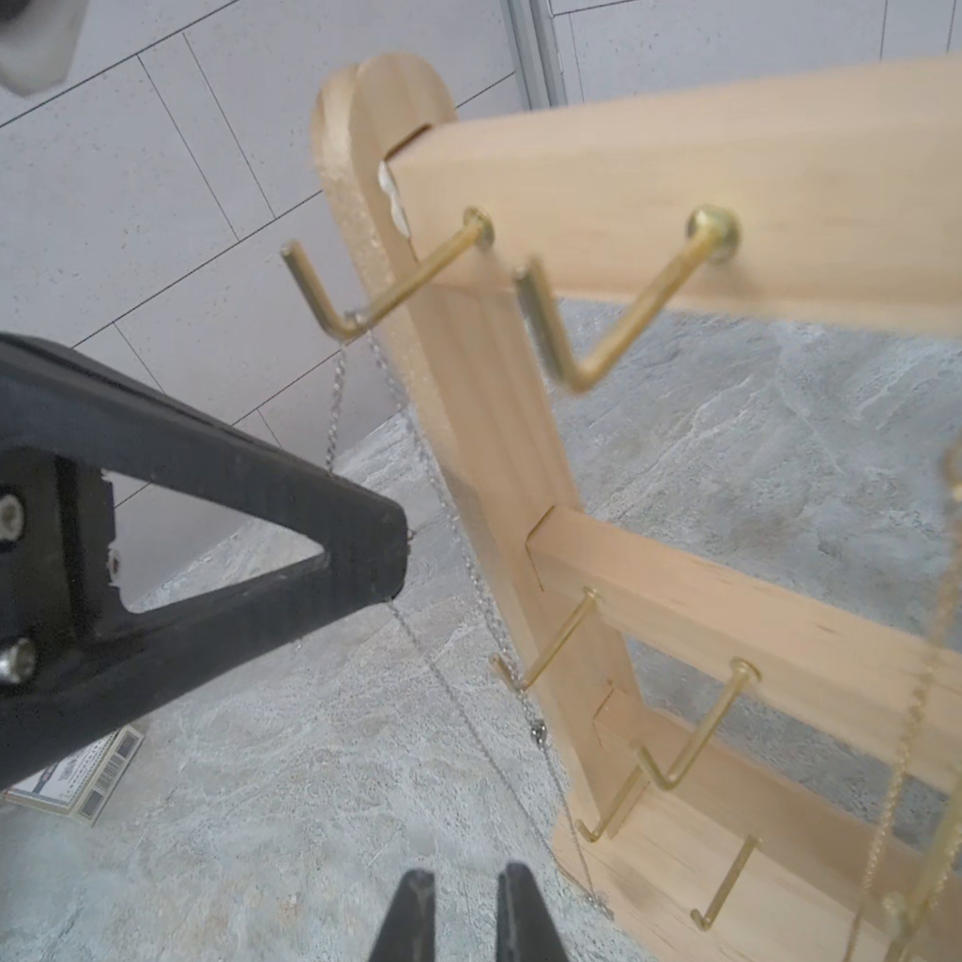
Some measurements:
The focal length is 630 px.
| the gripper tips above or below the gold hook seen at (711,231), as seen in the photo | Below |
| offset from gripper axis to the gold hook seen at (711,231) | Right: 0.03 metres, up: 0.08 metres |
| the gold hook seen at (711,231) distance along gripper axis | 0.02 metres |
